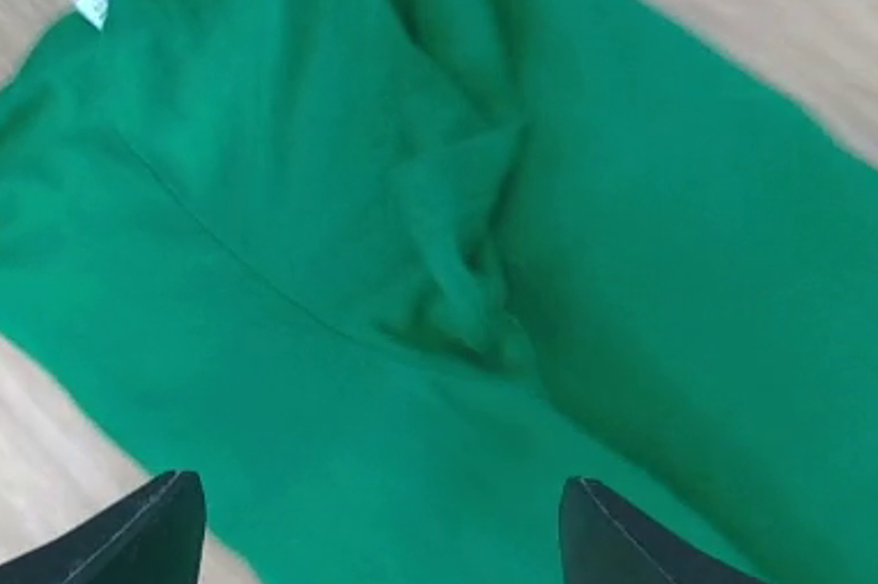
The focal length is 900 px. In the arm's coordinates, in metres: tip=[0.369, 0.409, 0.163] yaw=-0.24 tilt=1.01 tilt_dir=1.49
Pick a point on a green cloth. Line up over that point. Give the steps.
Green cloth: at (391, 231)
Going straight down, the gripper lands at: (490, 499)
Gap right in the image: about -0.030 m
Gap up in the image: about 0.085 m
Image right, in the arm's axes = (cos(yaw), sin(yaw)) = (cos(-0.24), sin(-0.24)) = (0.971, -0.238)
Image up, in the arm's axes = (-sin(yaw), cos(yaw)) = (0.238, 0.971)
Move = gap right * image right + gap up * image up = -0.030 * (0.971, -0.238) + 0.085 * (0.238, 0.971) = (-0.009, 0.090) m
Target = tip + move = (0.369, 0.409) + (-0.009, 0.090) = (0.360, 0.499) m
Distance to move = sqrt((-0.009)^2 + 0.090^2) = 0.090 m
Lined up already (within 0.02 m)? 0.090 >= 0.02, so no
